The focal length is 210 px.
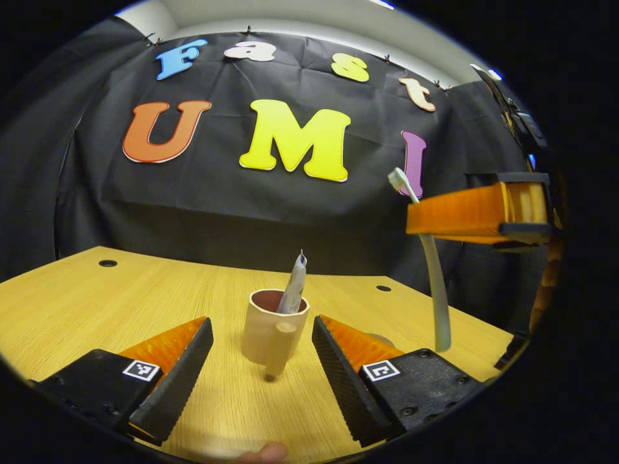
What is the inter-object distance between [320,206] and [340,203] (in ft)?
0.220

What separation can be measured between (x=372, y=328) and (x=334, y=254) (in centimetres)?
36.0

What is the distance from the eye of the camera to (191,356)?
7.9 centimetres

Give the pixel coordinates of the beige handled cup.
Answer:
[269,323]

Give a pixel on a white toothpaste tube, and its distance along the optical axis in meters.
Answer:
(295, 291), 0.213 meters

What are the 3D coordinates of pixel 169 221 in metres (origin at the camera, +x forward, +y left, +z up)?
(0.494, 0.400, 0.038)

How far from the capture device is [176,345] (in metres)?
0.082

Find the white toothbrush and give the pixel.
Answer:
(432, 277)

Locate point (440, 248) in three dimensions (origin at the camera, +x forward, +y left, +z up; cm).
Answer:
(74.2, -56.3, -7.1)

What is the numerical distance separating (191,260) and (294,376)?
48.6cm

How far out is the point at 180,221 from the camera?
1.657 feet

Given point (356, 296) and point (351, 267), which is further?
point (351, 267)

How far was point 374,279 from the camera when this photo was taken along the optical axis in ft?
2.250

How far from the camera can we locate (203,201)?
20.65 inches

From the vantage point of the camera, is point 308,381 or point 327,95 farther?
point 327,95

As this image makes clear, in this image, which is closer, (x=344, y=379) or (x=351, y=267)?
(x=344, y=379)

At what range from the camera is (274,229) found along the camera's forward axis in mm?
594

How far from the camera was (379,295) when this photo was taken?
0.526 meters

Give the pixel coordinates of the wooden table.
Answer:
(68, 309)

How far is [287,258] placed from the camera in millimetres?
622

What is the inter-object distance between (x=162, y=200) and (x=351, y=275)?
68.1 centimetres
